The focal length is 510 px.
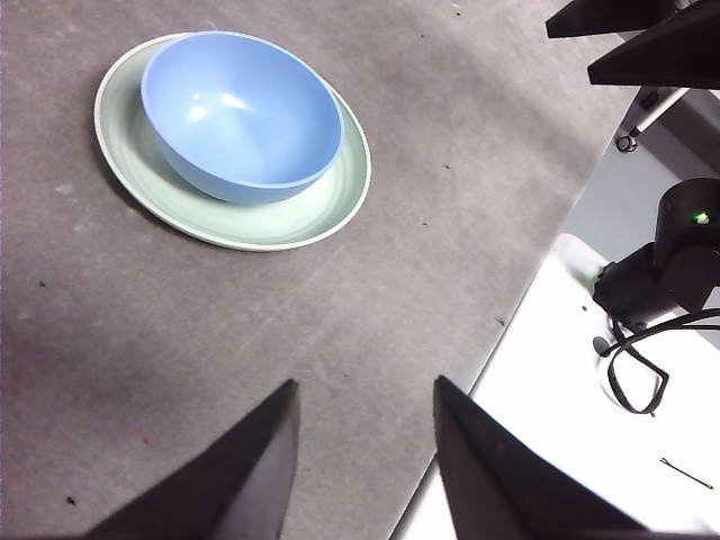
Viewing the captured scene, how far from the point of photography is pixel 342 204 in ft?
1.344

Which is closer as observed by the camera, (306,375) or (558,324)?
(306,375)

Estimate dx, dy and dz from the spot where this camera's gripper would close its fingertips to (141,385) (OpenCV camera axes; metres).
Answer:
(-0.132, 0.037, 0.173)

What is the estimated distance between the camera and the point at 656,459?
42.9 centimetres

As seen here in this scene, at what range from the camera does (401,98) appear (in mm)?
516

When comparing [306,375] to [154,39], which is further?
[154,39]

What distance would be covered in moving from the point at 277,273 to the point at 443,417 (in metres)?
0.276

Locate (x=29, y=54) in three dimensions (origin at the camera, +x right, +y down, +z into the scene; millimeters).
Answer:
(-244, -156, 368)

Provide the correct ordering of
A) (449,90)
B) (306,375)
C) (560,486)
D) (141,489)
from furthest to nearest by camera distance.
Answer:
(449,90), (306,375), (141,489), (560,486)

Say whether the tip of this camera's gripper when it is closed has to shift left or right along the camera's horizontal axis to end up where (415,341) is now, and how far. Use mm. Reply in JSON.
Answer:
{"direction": "right", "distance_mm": 35}

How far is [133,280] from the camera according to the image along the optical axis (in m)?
0.322

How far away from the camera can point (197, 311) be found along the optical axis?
1.082 feet

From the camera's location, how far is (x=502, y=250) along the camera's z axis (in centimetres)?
47.2

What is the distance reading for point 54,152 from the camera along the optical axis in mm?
341

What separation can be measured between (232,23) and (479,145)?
266 mm

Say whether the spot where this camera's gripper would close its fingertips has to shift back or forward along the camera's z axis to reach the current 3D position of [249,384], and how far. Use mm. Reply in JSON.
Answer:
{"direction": "forward", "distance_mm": 199}

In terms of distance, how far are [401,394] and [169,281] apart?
175 mm

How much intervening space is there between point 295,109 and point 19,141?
19.0cm

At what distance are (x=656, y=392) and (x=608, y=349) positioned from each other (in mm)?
60

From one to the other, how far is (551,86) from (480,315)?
0.381 meters

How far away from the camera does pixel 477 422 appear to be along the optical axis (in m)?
0.096

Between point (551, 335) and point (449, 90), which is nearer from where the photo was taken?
point (551, 335)

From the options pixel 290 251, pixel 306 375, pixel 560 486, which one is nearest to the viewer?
pixel 560 486

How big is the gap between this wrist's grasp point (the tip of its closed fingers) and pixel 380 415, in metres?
0.236

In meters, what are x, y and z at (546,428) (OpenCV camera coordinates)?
(0.138, 0.122, 0.398)

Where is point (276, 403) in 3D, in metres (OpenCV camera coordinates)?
(-0.019, 0.028, 0.106)

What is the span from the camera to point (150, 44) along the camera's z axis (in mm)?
382
